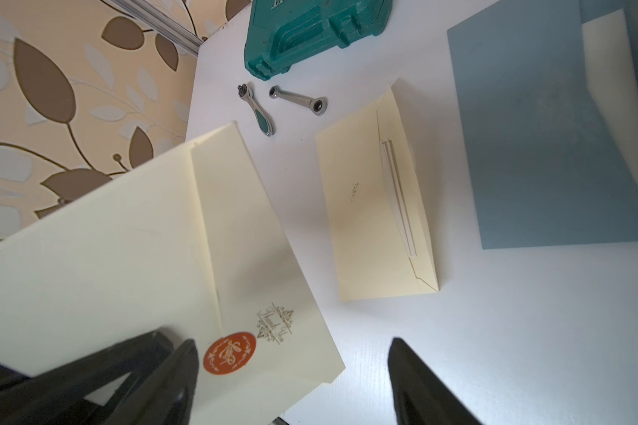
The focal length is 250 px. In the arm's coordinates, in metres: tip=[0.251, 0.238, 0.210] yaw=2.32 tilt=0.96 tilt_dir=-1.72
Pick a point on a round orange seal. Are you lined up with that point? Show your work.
Round orange seal: at (229, 353)
Where the gripper would land if lowered vertically: (433, 308)
Error right in the image ≈ -0.077 m
Error up in the image ≈ -0.018 m
Image right, in the arm's axes = (cos(yaw), sin(yaw)) = (cos(2.32), sin(2.32)) = (-0.681, 0.732)
Image up, in the arm's axes = (-sin(yaw), cos(yaw)) = (-0.732, -0.681)
Move = error right × image right + error up × image up = -0.077 × (-0.681, 0.732) + (-0.018) × (-0.732, -0.681) = (0.066, -0.044) m
Goal = tip + move = (0.251, 0.238) + (0.066, -0.044) = (0.317, 0.194) m
Distance to move = √(0.066² + (-0.044)²) = 0.079 m
Lined up (within 0.02 m)? 0.079 ≥ 0.02, so no
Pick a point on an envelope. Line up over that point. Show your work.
Envelope: at (118, 255)
Where the gripper would land if lowered vertically: (433, 308)
Error right in the image ≈ -0.062 m
Error up in the image ≈ 0.035 m
Image right, in the arm's axes = (cos(yaw), sin(yaw)) = (cos(2.32), sin(2.32)) = (-0.681, 0.732)
Image up, in the arm's axes = (-sin(yaw), cos(yaw)) = (-0.732, -0.681)
Move = error right × image right + error up × image up = -0.062 × (-0.681, 0.732) + 0.035 × (-0.732, -0.681) = (0.017, -0.069) m
Goal = tip + move = (0.251, 0.238) + (0.017, -0.069) = (0.268, 0.169) m
Distance to move = √(0.017² + (-0.069)²) = 0.071 m
Already lined up (within 0.02 m)? 0.071 ≥ 0.02, so no
